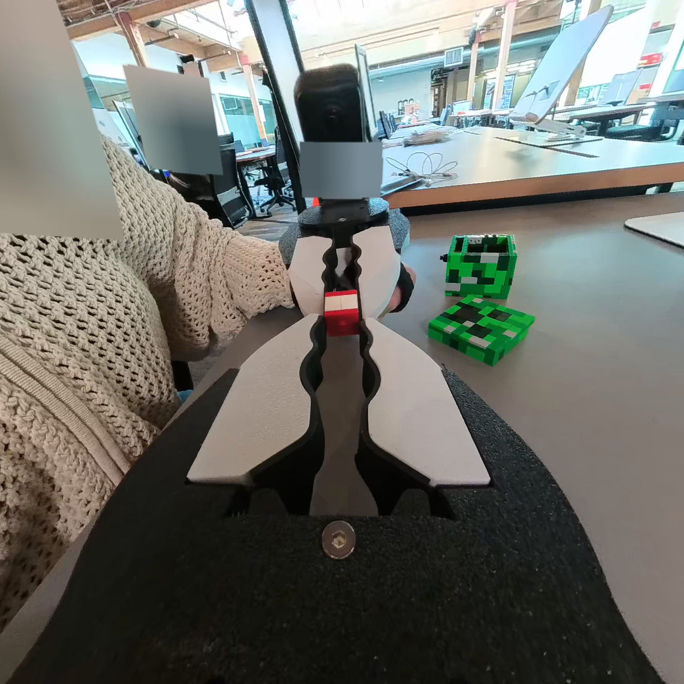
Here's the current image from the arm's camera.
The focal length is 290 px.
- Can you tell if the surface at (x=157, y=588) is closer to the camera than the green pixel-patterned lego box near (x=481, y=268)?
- Yes.
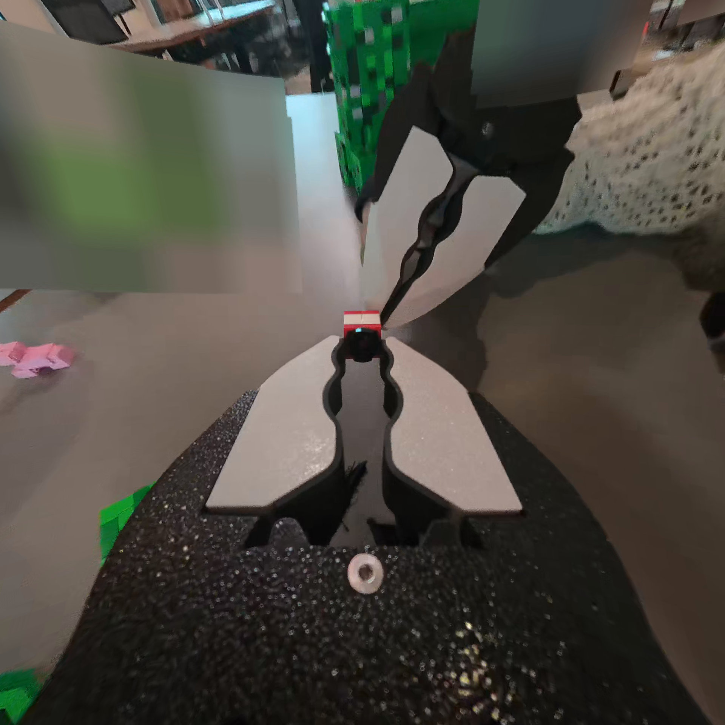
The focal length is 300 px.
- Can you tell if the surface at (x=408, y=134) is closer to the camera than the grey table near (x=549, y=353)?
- Yes.
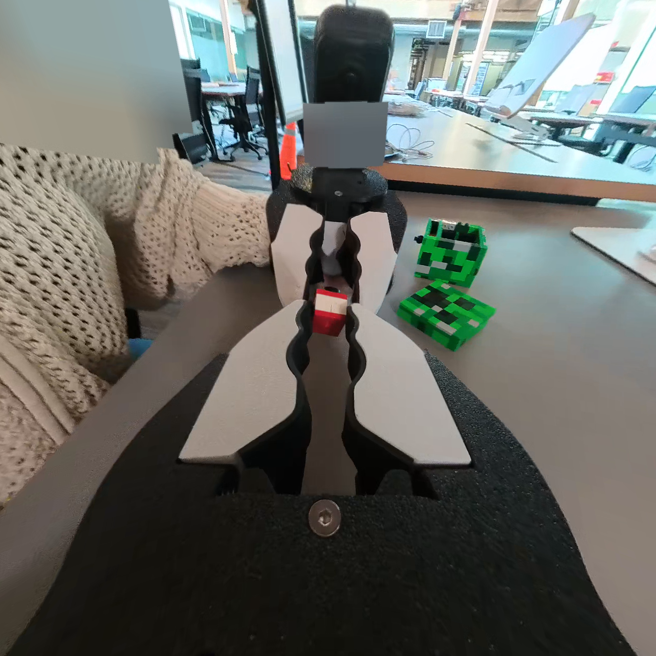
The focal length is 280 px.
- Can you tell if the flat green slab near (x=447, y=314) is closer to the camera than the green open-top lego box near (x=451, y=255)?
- Yes.
